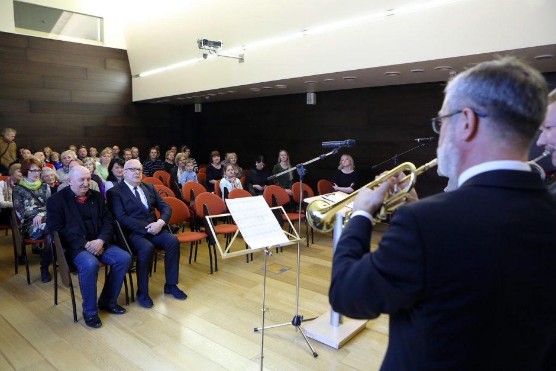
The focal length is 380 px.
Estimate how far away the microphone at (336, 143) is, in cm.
312.7
